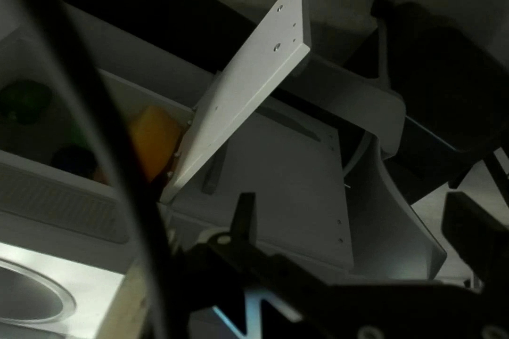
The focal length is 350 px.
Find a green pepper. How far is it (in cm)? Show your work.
Location: (23, 100)
Endpoints: (18, 123), (27, 79)
Size in the image = √((27 − 18)² + (123 − 79)²) = 45 px
Real size ≈ 6.0 cm
Distance from the camera = focal length × real size ÷ size in the image = 350 × 6.0 ÷ 45 = 46.7 cm
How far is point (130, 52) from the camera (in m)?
0.557
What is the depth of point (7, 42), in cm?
42.3
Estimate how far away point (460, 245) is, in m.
0.147
